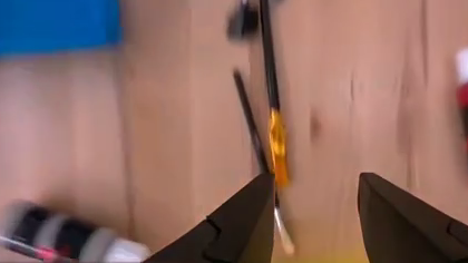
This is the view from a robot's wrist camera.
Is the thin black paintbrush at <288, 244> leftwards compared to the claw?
Yes.
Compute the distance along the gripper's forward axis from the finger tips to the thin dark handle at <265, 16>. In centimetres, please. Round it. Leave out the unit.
18
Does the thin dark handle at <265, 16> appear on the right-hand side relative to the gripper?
No.
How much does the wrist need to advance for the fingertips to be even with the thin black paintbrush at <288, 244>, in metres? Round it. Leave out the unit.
0.13
